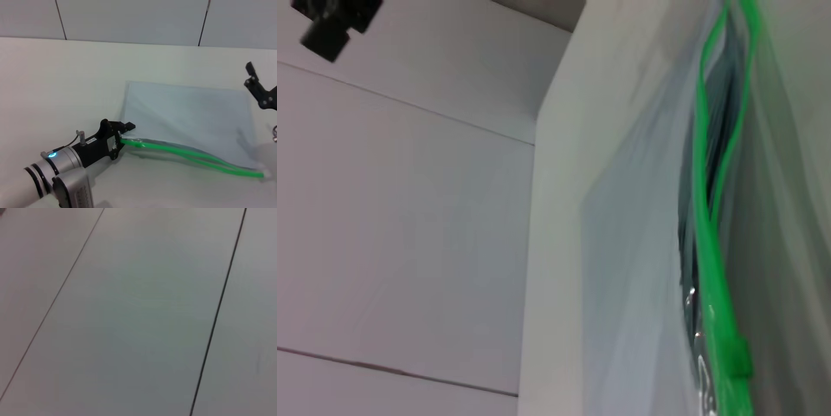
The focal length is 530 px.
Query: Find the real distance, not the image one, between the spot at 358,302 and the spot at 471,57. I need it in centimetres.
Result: 43.0cm
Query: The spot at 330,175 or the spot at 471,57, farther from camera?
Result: The spot at 471,57
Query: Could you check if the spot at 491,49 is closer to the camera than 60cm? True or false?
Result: False
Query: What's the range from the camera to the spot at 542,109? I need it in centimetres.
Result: 83.1cm
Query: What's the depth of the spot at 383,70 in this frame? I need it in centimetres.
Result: 74.3cm
